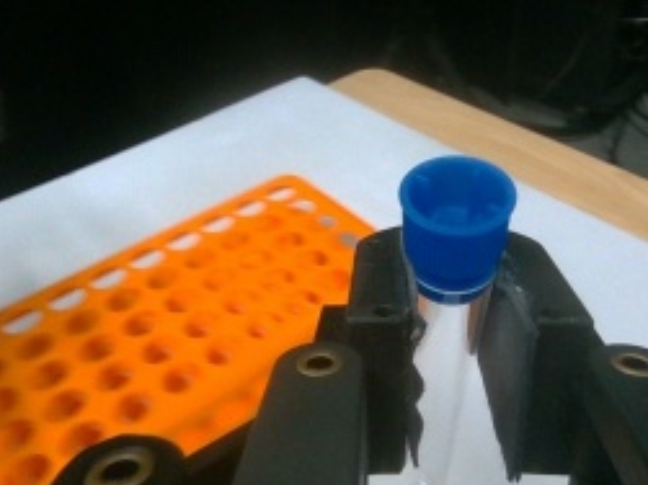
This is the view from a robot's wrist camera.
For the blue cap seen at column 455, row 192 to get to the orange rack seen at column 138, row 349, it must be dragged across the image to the left.
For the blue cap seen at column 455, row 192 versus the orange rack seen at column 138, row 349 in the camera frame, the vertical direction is up.
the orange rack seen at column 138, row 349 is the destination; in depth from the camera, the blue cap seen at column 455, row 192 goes farther
